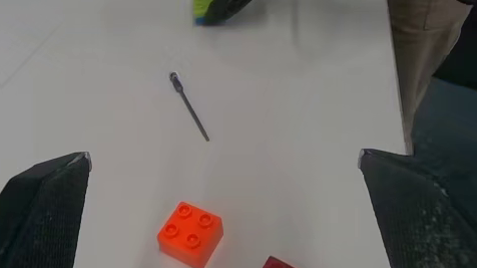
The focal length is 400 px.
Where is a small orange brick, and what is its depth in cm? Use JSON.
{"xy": [189, 236], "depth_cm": 24.4}
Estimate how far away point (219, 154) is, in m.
0.313
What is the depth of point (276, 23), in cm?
44.5
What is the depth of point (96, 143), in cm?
33.8
